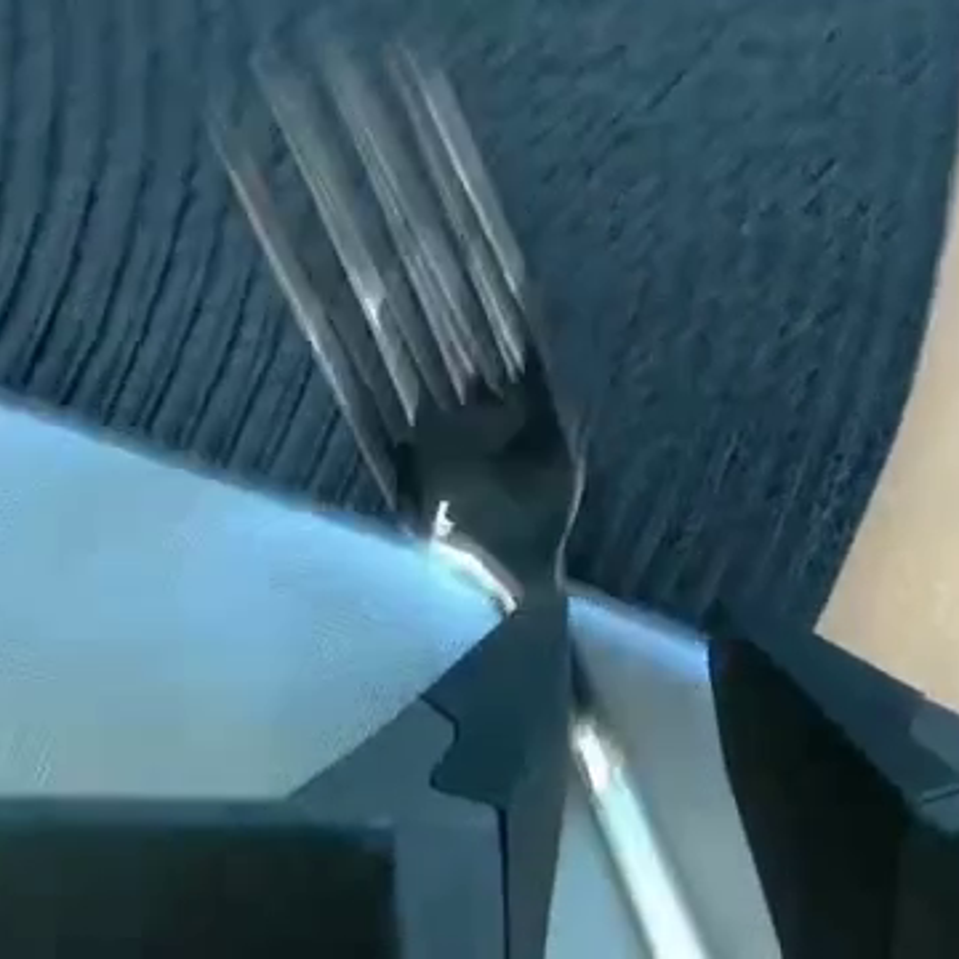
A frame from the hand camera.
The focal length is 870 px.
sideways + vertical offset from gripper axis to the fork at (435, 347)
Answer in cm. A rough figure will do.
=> 3 cm to the left and 4 cm up
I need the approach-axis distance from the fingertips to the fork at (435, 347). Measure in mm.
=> 10 mm
